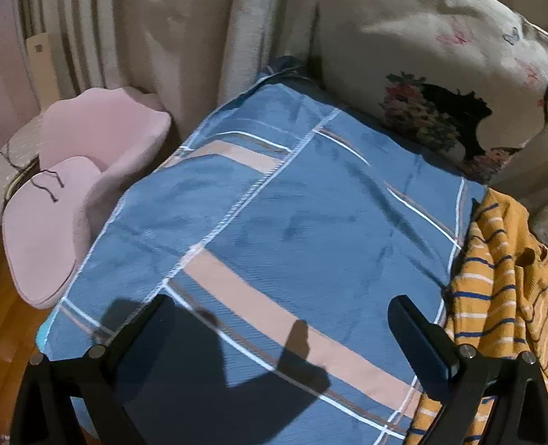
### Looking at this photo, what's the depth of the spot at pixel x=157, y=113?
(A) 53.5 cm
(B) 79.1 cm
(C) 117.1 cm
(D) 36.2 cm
A

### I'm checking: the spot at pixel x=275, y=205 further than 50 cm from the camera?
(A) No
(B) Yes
A

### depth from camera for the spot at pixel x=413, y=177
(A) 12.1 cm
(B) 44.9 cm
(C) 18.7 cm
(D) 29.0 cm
D

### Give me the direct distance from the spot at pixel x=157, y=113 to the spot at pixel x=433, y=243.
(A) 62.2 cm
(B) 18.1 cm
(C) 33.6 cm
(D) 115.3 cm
A

